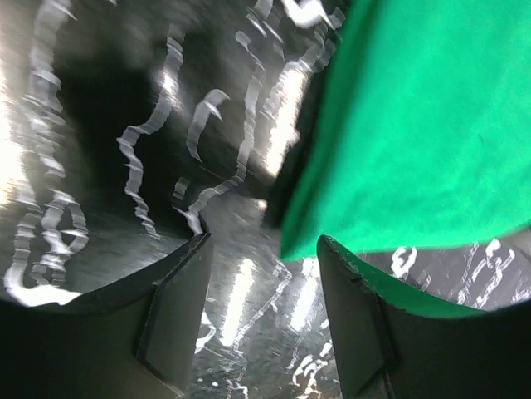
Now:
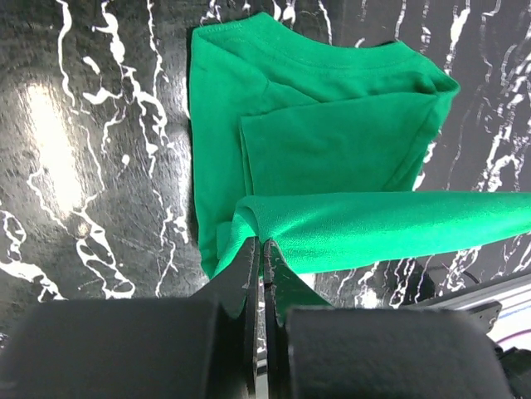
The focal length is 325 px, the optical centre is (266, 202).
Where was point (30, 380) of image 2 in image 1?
on the gripper
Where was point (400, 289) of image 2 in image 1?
hidden
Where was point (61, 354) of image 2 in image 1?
on the gripper
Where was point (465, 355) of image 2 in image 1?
on the gripper
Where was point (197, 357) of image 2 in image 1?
on the gripper
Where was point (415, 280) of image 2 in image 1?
hidden
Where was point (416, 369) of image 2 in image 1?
on the gripper
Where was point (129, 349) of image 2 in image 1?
on the gripper
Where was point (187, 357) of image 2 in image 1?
on the gripper
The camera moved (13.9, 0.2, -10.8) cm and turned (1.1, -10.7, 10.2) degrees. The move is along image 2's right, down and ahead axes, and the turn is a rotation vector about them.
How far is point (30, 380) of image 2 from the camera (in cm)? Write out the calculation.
Same point in image 1: it moves with the camera, so can't triangulate
Depth ≈ 2.9 cm
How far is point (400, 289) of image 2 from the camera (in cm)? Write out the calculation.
Same point in image 1: hidden, so can't triangulate
Depth ≈ 44.3 cm
